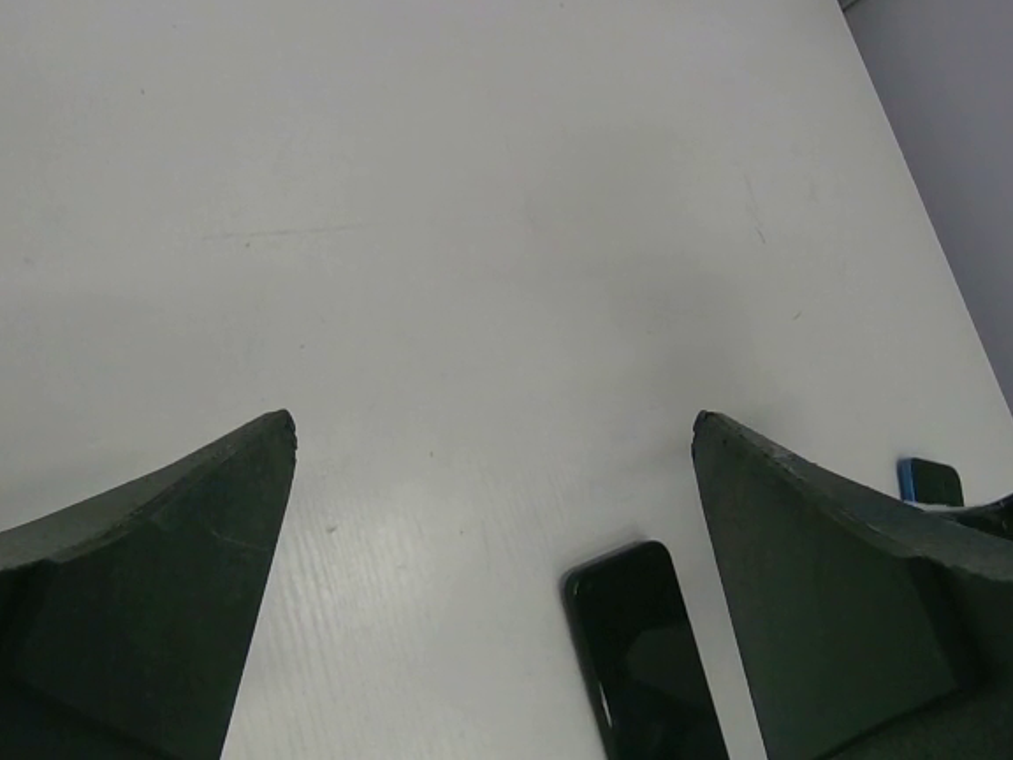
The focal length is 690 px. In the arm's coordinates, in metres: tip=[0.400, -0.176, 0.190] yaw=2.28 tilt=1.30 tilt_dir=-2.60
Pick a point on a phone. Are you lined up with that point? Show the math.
Phone: at (630, 628)
Where the gripper would land if it went straight down: (281, 518)
Gap right in the picture ≈ 0.181 m
Gap up in the picture ≈ -0.044 m
Picture right, in the arm's axes = (cos(yaw), sin(yaw)) = (cos(2.28), sin(2.28)) = (-0.651, 0.759)
Picture up, in the arm's axes = (-sin(yaw), cos(yaw)) = (-0.759, -0.651)
Move = gap right * picture right + gap up * picture up = 0.181 * (-0.651, 0.759) + (-0.044) * (-0.759, -0.651) = (-0.084, 0.166) m
Target = tip + move = (0.400, -0.176) + (-0.084, 0.166) = (0.316, -0.010) m
Length of the move = sqrt((-0.084)^2 + 0.166^2) = 0.186 m
Lined up (within 0.02 m)? 0.186 >= 0.02, so no
